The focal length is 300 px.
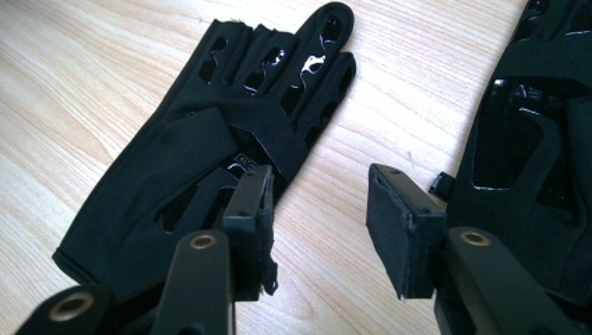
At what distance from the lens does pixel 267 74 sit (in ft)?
0.585

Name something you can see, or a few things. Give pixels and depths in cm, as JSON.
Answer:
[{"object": "black glove", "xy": [210, 150], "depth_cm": 17.2}]

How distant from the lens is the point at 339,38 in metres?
0.177

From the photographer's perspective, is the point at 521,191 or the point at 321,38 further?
the point at 321,38

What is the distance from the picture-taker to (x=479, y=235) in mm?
70

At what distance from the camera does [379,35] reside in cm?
18.8

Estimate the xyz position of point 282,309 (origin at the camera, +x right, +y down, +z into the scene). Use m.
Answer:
(-0.007, 0.077, 0.163)

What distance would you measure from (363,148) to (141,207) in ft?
0.428

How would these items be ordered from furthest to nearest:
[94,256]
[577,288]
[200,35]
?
1. [200,35]
2. [94,256]
3. [577,288]

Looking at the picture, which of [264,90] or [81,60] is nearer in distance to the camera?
[264,90]

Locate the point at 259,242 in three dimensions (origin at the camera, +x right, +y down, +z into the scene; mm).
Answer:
(-9, 19, 76)

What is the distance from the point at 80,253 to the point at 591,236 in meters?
0.264

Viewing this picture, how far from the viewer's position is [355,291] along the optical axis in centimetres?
16.1

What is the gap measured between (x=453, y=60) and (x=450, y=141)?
50mm

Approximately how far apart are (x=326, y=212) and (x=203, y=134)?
0.083 meters

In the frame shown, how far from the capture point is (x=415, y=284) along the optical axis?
7.6 centimetres

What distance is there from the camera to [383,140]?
0.573ft

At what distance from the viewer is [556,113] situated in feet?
0.486
